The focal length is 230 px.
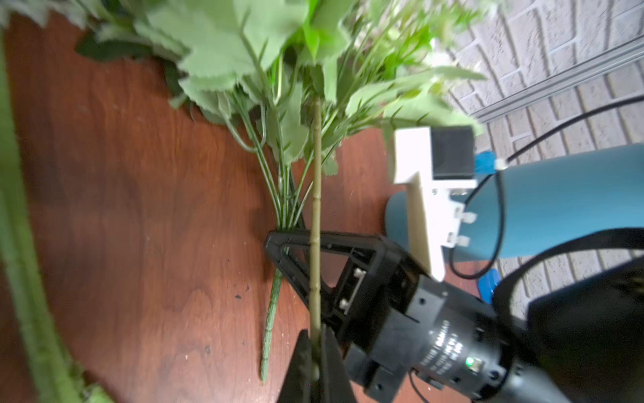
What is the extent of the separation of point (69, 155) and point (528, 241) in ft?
1.123

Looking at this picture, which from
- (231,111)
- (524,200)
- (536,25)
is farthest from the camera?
(536,25)

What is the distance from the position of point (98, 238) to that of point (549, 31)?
2.590ft

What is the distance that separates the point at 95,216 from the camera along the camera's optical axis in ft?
0.389

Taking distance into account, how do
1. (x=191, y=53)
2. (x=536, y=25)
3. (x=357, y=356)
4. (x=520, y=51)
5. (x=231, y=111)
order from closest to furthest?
1. (x=191, y=53)
2. (x=357, y=356)
3. (x=231, y=111)
4. (x=536, y=25)
5. (x=520, y=51)

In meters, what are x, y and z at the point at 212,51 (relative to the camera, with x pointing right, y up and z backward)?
(-0.040, 0.058, -0.088)

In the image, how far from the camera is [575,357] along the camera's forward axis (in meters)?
0.097

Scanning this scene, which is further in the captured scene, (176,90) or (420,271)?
(176,90)

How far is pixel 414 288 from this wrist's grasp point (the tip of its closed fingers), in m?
0.052

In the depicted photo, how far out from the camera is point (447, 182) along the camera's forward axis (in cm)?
12.8

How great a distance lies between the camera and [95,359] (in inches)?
4.33

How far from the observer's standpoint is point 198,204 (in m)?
0.154

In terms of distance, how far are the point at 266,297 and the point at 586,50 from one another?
845 mm

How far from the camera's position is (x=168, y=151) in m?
0.146

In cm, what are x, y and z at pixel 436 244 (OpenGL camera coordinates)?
(6.6, -1.8, -12.4)

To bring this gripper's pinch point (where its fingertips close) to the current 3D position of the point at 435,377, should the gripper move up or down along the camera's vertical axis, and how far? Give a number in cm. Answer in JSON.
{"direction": "down", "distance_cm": 4.0}

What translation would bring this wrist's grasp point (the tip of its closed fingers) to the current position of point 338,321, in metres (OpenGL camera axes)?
(0.014, -0.012, -0.042)

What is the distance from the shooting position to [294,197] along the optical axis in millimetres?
173

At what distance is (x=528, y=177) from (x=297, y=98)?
0.223m

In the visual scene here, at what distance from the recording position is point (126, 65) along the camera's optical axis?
13.9 centimetres

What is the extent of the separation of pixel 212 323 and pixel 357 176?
21.1cm

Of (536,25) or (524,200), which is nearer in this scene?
(524,200)

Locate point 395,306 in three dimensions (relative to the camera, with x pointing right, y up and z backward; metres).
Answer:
(0.040, -0.045, -0.113)

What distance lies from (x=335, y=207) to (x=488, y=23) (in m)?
0.514

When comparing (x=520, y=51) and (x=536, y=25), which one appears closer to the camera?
(x=536, y=25)

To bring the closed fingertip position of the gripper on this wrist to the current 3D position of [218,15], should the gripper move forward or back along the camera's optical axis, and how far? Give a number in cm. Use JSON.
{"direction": "back", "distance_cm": 1.9}

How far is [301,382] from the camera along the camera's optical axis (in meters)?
0.066
